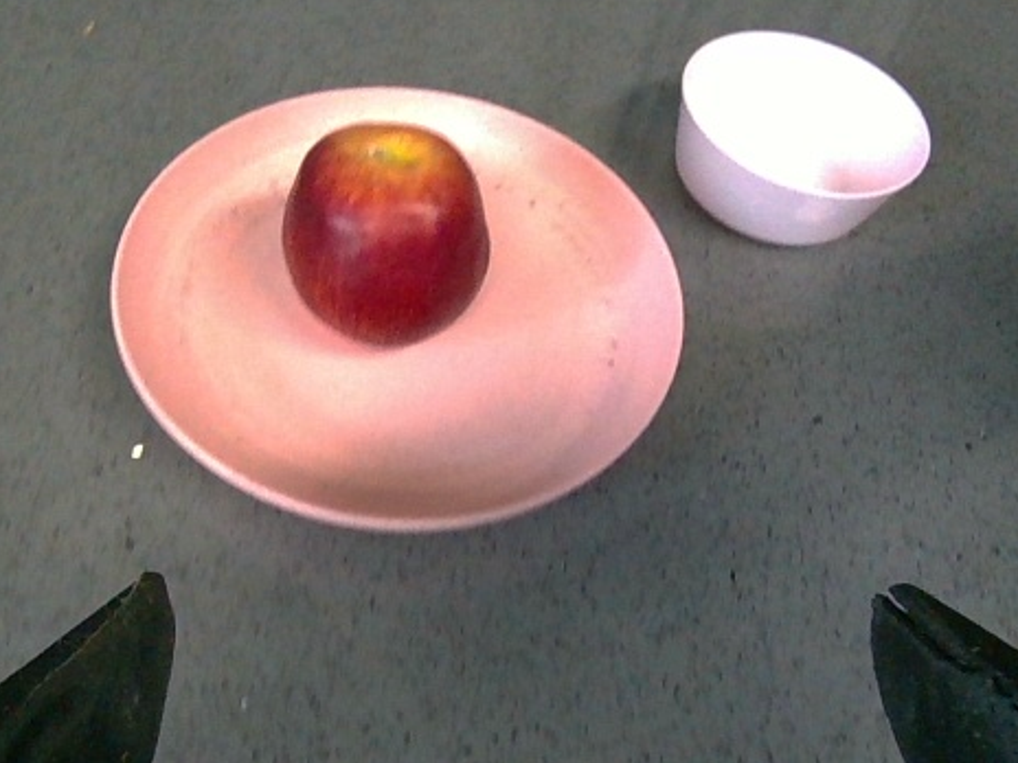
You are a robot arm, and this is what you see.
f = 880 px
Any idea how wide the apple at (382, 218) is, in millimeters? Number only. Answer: 74
